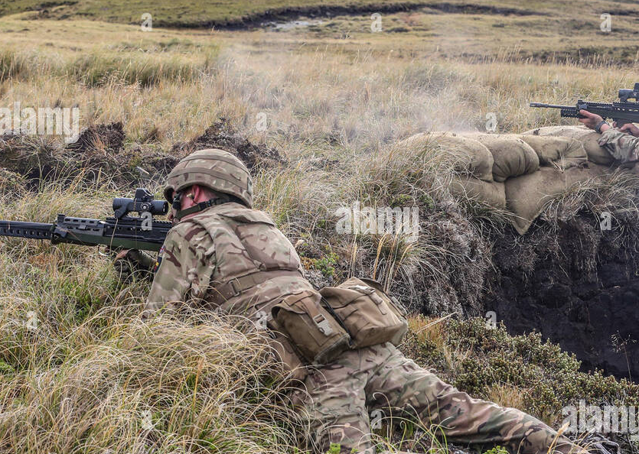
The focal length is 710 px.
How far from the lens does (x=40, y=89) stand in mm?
9073

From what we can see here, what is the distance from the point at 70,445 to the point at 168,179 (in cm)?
168

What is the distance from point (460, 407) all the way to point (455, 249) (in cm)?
256

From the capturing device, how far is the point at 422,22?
33.4 meters

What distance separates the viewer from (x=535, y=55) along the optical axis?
21.8m

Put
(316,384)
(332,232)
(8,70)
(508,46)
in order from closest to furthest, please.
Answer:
(316,384)
(332,232)
(8,70)
(508,46)

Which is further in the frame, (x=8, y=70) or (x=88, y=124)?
(x=8, y=70)

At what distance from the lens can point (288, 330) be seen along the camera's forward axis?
137 inches

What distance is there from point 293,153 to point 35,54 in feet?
18.3

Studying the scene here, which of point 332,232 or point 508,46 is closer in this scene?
point 332,232

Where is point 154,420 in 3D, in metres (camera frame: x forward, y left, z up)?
(3.11, 0.72, -0.85)

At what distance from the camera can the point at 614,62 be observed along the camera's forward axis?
763 inches

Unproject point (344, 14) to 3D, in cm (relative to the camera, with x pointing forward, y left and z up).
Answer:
(3637, -132, 1079)

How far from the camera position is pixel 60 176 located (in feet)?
20.7

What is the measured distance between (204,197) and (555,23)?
34431 millimetres

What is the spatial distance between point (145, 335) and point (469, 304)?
3260 mm

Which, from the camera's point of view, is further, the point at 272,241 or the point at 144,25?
the point at 144,25

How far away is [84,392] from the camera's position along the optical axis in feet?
10.5

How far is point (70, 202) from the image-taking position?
17.6ft

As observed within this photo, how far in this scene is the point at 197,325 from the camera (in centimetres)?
367

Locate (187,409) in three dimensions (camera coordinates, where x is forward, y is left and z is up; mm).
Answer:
(3180, 585, -816)

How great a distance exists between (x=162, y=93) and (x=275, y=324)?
617 cm

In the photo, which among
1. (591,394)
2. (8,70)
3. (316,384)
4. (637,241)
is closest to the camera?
(316,384)
